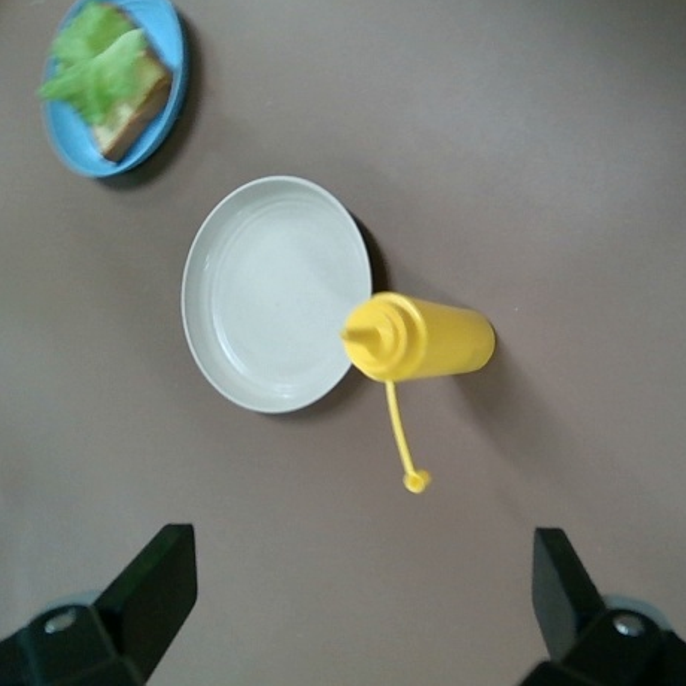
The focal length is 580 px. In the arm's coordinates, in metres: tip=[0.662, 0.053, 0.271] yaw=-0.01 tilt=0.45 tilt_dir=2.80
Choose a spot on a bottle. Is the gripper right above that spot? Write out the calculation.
Bottle: at (419, 337)
Where the gripper would land: (547, 421)
Gap right in the picture ~ -0.041 m
Gap up in the picture ~ 0.060 m
Picture right, in the arm's axes = (cos(yaw), sin(yaw)) = (cos(-0.01), sin(-0.01)) = (1.000, -0.010)
Picture up, in the arm's axes = (-sin(yaw), cos(yaw)) = (0.010, 1.000)
Move = gap right * picture right + gap up * picture up = -0.041 * (1.000, -0.010) + 0.060 * (0.010, 1.000) = (-0.040, 0.060) m
Target = tip + move = (0.662, 0.053) + (-0.040, 0.060) = (0.622, 0.113) m
Distance to move = sqrt((-0.040)**2 + 0.060**2) = 0.072 m
Lined up (within 0.02 m)? 0.072 >= 0.02, so no
